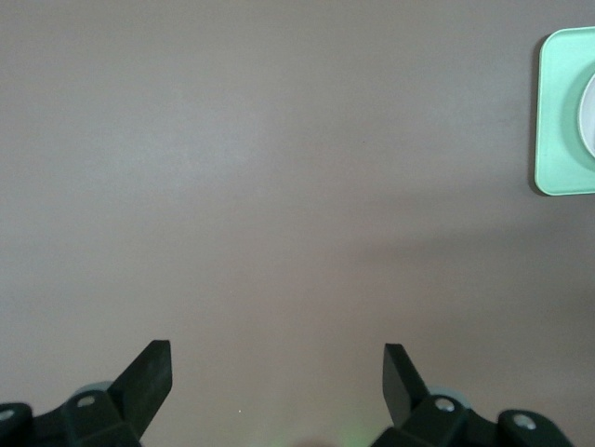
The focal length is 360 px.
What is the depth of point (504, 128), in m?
0.608
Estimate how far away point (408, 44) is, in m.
0.591
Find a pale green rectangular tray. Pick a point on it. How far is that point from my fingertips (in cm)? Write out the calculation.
Where the fingertips would meet: at (277, 363), depth ≈ 16.4 cm
Pale green rectangular tray: at (564, 165), depth ≈ 61.0 cm
Ahead = object depth - fingertip depth = 61.0 - 16.4 = 44.6 cm
Right of the fingertips ≈ 46.2 cm
Down from the fingertips ≈ -16.8 cm
Distance = √(ahead² + right² + down²) = √(44.6² + 46.2² + (-16.8)²) = 66.4 cm
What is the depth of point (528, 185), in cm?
62.1
